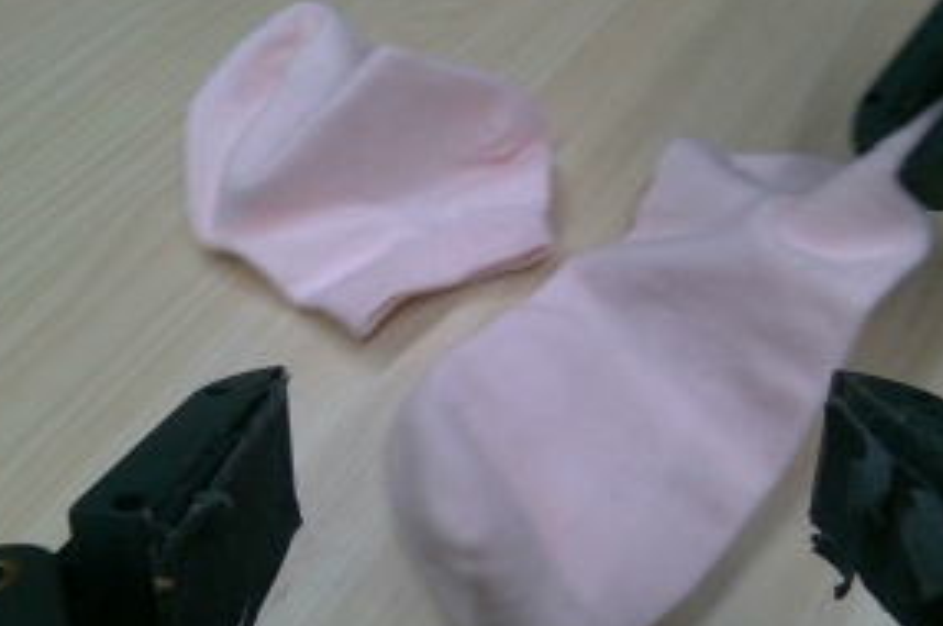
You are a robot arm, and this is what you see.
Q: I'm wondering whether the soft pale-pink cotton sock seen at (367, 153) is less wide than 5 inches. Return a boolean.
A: True
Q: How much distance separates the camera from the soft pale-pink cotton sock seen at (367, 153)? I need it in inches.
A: 8 inches
